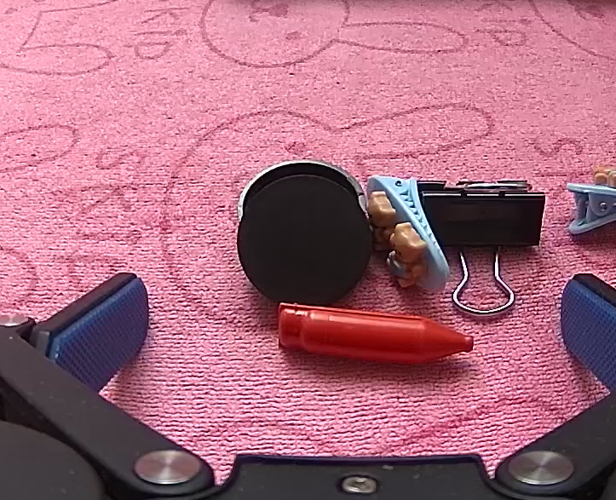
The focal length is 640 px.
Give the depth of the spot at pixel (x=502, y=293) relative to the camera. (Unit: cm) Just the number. 16.2
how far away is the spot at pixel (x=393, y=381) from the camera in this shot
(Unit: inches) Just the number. 5.9
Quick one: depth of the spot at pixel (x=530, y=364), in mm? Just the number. 149
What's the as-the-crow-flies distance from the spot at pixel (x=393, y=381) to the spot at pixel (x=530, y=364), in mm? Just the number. 34
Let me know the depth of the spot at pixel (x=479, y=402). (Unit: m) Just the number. 0.144
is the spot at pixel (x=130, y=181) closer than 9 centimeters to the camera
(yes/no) no
